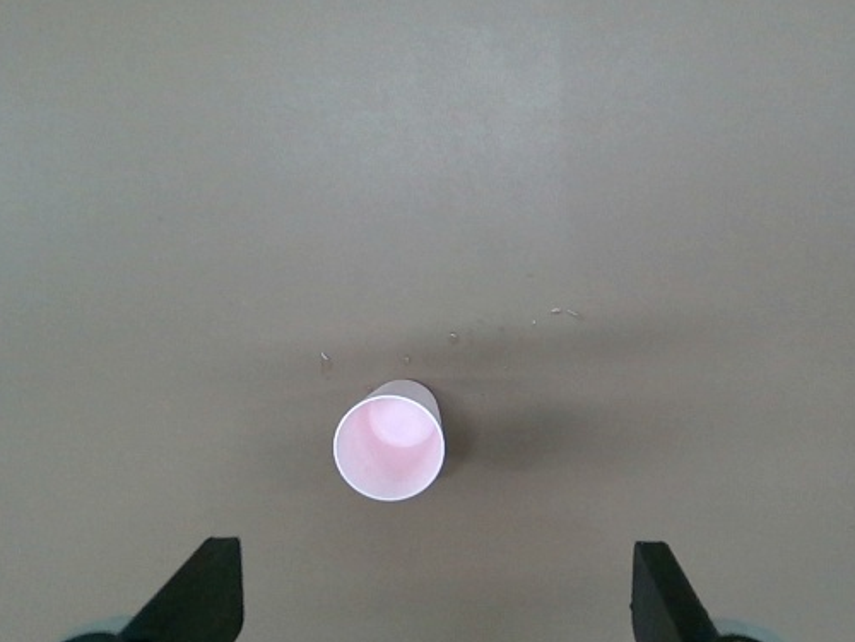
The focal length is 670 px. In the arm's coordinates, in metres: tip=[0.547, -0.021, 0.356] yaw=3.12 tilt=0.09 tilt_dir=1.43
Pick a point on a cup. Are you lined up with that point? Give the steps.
Cup: pixel (389, 442)
Spot straight below the gripper: (474, 304)
Offset right in the picture ≈ -0.072 m
Offset up in the picture ≈ -0.110 m
Picture right, in the arm's axes = (cos(yaw), sin(yaw)) = (cos(3.12), sin(3.12)) = (-1.000, 0.022)
Picture up, in the arm's axes = (-sin(yaw), cos(yaw)) = (-0.022, -1.000)
Move = offset right × picture right + offset up × picture up = -0.072 × (-1.000, 0.022) + (-0.110) × (-0.022, -1.000) = (0.074, 0.108) m
New position = tip + move = (0.547, -0.021) + (0.074, 0.108) = (0.621, 0.087) m
Length of the move = √(0.074² + 0.108²) = 0.131 m
Lined up (within 0.02 m)? 0.131 ≥ 0.02, so no
